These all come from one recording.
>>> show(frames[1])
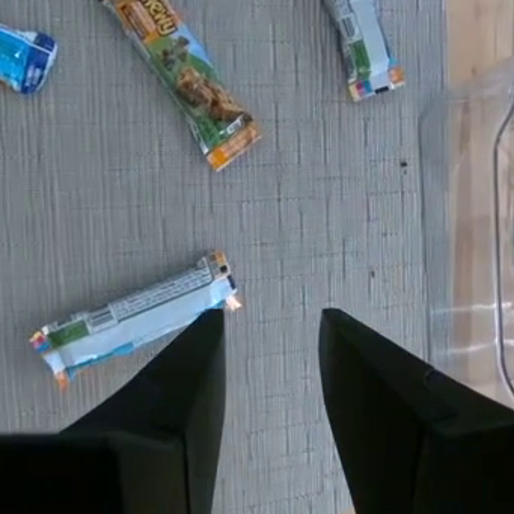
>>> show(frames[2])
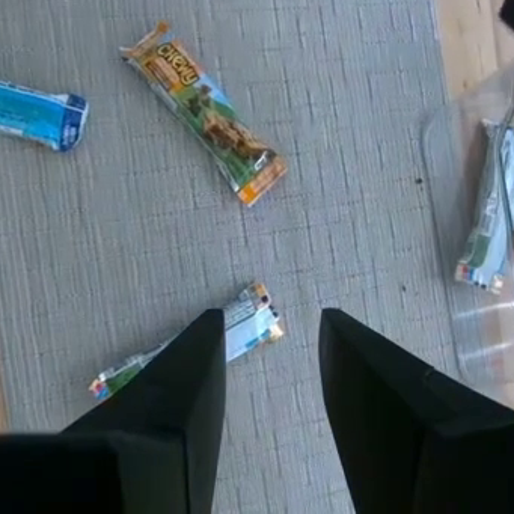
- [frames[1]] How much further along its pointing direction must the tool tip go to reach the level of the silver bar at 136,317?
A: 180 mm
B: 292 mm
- A
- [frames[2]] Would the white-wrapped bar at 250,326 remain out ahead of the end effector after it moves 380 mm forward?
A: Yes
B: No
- B
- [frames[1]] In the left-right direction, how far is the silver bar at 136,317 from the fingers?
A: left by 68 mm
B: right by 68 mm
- A
